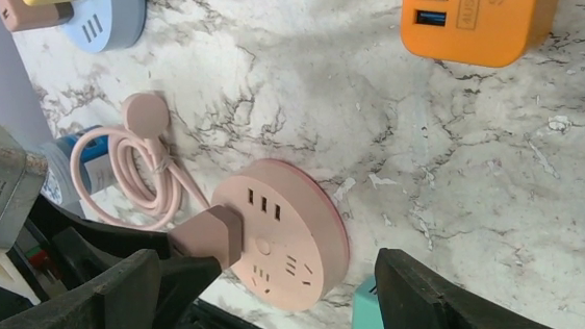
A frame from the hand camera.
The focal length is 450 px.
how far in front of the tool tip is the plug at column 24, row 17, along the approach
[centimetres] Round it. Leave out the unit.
23
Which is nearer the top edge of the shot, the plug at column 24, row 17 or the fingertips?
the plug at column 24, row 17
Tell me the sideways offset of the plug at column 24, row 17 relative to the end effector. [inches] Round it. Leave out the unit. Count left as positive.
+7
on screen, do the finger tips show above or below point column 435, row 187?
below
